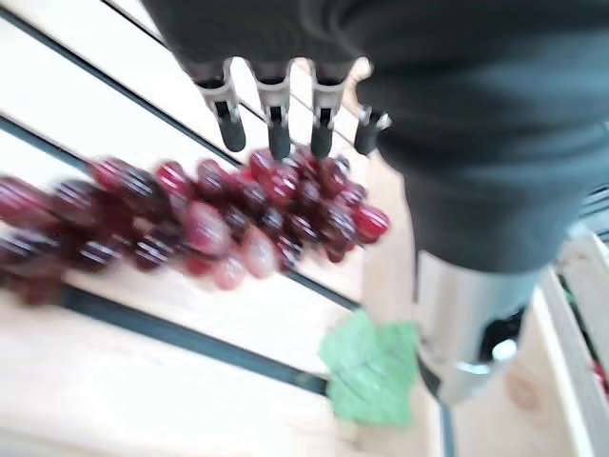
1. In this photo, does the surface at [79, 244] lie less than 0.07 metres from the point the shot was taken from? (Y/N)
N
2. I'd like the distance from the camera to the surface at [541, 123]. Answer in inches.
1.9 inches
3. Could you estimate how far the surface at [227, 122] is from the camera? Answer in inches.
5.5 inches
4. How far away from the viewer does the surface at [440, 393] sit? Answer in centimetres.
10.2 centimetres
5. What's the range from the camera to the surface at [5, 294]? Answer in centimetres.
14.7 centimetres
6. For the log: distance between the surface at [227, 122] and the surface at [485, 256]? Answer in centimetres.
12.4 centimetres
